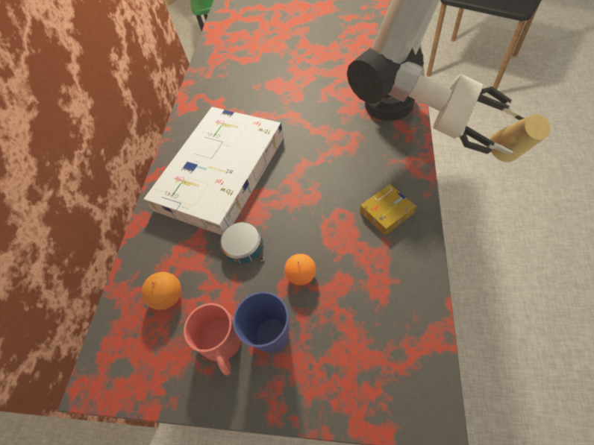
Q: From where the camera is, is the cup located at x=521, y=136 the more distant one compared to the box located at x=216, y=170? Return a boolean.
A: false
Q: I want to know how far the can located at x=241, y=243 is from the camera.
A: 74.9 cm.
Q: From where this photo was taken, how far away is the spot at x=33, y=232?
A: 84.1 cm or so.
Q: Camera-to-spot at x=324, y=28 range?
A: I'd say 115.7 cm.
Q: What distance is the spot at x=236, y=225 from the camera at?
A: 77.3 cm, roughly.
Q: Pick the nearer of the spot at x=457, y=442 and the spot at x=504, y=144.
A: It looks like the spot at x=457, y=442 is nearer.
Q: Which of the spot at x=62, y=164 and the spot at x=224, y=346 is the camera farther from?
A: It would be the spot at x=62, y=164.
